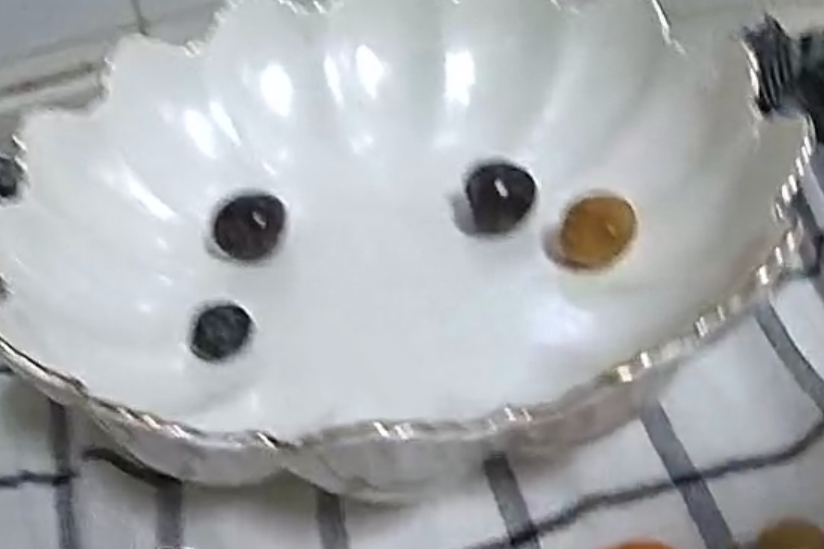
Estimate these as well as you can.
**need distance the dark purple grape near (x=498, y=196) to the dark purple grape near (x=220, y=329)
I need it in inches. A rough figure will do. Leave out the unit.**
4

